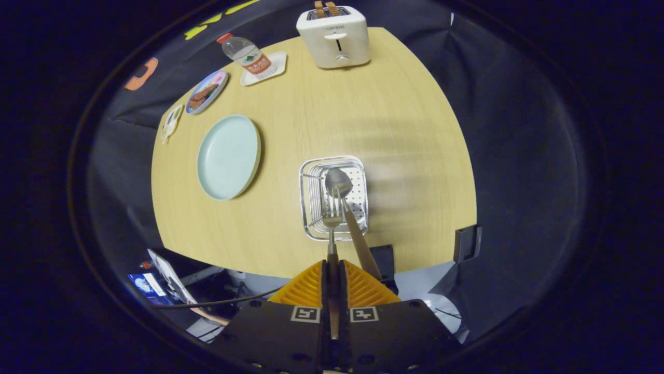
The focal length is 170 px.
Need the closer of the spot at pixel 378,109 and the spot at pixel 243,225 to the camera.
The spot at pixel 378,109
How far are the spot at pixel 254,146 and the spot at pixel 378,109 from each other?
26.1 cm
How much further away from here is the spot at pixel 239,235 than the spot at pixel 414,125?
5.7 cm
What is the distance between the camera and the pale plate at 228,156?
32.2 cm
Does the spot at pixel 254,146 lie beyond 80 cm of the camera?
No
